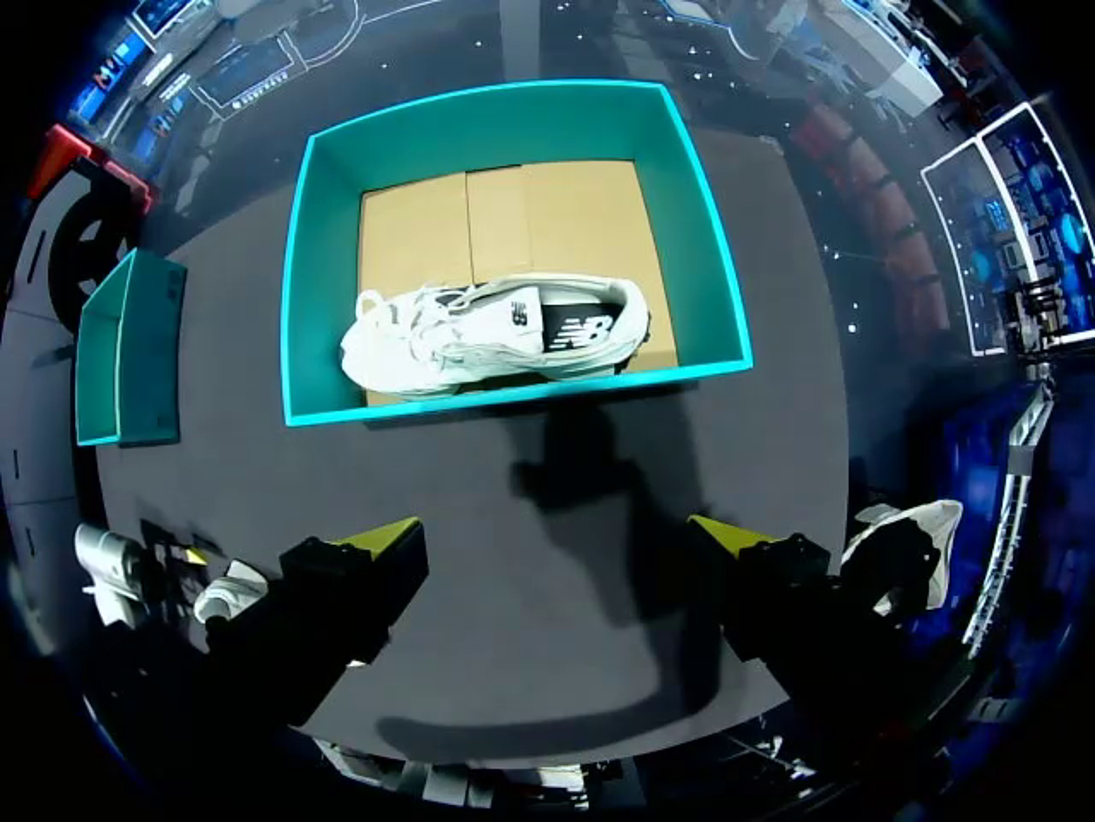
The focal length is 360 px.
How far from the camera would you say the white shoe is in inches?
Approximately 10.8 inches

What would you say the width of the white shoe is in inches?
Approximately 3.1 inches

